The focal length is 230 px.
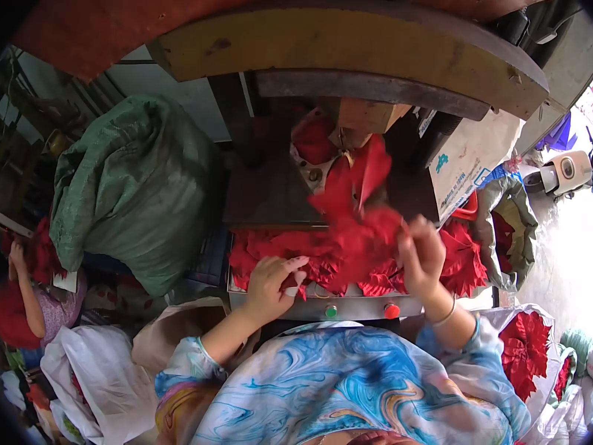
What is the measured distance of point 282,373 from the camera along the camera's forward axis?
0.259 m

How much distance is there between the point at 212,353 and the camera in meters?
0.324

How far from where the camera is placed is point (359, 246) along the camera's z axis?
0.289 m

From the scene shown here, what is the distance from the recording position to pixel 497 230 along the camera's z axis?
62.9cm

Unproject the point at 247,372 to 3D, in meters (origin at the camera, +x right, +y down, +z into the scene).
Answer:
(-0.070, 0.209, 0.262)

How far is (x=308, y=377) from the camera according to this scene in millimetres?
254

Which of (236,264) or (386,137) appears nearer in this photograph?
(386,137)

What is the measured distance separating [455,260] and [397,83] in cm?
50.9

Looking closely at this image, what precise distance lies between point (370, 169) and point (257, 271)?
23.7 cm

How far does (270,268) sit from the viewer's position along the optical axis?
35.9 centimetres

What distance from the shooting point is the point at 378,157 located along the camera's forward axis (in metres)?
0.282

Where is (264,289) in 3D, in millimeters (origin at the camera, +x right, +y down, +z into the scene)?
(-48, 99, 327)

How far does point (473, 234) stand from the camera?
1.826ft

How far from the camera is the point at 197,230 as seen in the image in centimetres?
55.0

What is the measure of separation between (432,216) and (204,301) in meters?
0.618

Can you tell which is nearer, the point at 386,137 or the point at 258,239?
the point at 386,137

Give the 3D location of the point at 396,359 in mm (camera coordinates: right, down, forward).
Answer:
(134, 189, 249)

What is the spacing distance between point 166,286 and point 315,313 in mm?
454

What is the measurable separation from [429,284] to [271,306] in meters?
0.236

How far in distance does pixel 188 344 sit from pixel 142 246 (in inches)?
9.37
